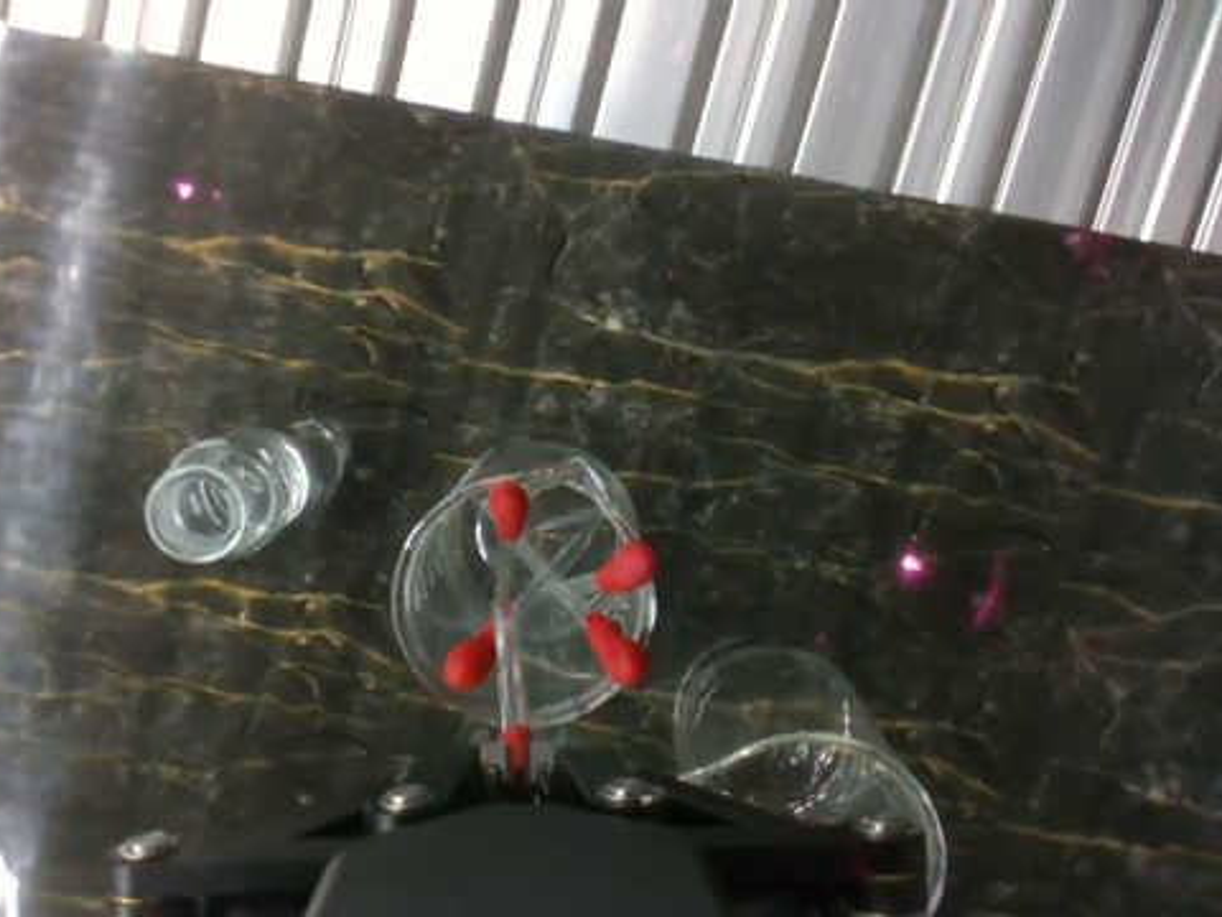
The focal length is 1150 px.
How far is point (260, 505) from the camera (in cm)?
42.5
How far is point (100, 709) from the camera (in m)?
0.501
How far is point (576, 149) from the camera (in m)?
0.454
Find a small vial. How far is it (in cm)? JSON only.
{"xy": [243, 482], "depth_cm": 41.7}
